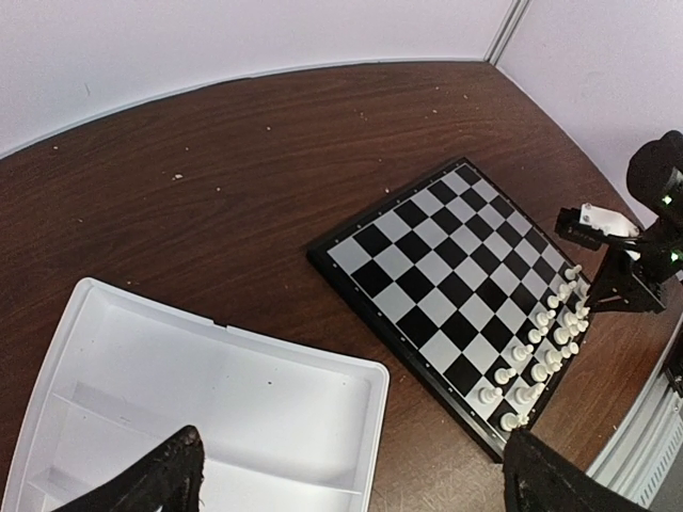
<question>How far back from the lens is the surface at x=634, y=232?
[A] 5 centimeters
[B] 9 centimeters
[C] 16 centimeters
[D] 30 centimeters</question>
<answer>D</answer>
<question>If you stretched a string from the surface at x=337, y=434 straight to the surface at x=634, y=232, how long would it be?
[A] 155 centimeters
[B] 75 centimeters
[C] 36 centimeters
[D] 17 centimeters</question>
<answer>C</answer>
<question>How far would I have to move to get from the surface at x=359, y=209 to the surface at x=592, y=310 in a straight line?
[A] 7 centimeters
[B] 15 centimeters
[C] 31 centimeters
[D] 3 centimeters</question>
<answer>C</answer>
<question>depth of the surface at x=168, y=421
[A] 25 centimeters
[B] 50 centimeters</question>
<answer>A</answer>
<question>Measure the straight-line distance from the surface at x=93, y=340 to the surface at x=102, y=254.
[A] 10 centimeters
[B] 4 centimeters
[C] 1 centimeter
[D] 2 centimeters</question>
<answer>A</answer>
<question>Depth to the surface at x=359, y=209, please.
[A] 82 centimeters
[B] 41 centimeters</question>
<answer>B</answer>
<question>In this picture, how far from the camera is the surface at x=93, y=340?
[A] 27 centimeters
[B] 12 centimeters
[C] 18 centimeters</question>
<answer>A</answer>
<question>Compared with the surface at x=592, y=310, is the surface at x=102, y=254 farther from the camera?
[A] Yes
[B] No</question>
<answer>B</answer>
